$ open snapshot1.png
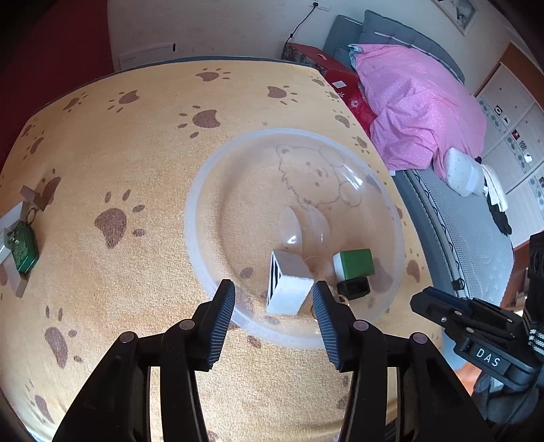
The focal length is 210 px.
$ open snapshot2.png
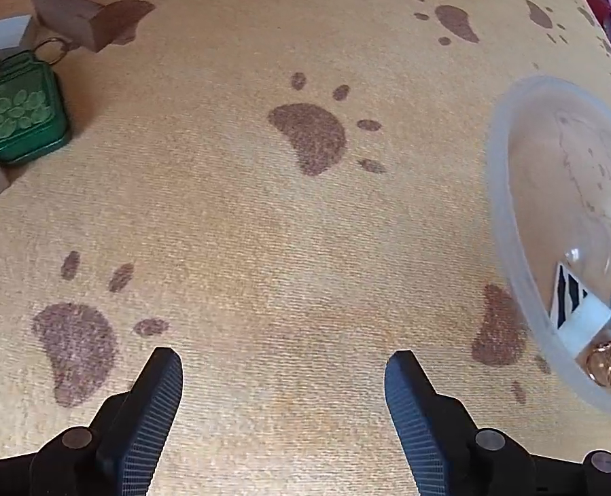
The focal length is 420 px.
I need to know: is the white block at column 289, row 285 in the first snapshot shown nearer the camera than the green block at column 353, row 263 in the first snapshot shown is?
Yep
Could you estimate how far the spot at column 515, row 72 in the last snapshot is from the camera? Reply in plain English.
Looking through the camera, the spot at column 515, row 72 in the last snapshot is about 28.0 centimetres away.
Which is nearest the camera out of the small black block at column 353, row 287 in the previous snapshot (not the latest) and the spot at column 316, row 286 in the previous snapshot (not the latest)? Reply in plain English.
Comparing how far the small black block at column 353, row 287 in the previous snapshot (not the latest) and the spot at column 316, row 286 in the previous snapshot (not the latest) are from the camera, the nearer is the spot at column 316, row 286 in the previous snapshot (not the latest).
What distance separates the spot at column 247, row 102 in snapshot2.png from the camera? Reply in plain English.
The camera sees the spot at column 247, row 102 in snapshot2.png at a depth of 21.2 centimetres.
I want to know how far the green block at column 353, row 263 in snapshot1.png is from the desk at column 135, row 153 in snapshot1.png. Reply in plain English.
From the green block at column 353, row 263 in snapshot1.png to the desk at column 135, row 153 in snapshot1.png it is 27.5 centimetres.
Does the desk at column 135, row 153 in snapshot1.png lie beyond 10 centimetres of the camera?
Yep
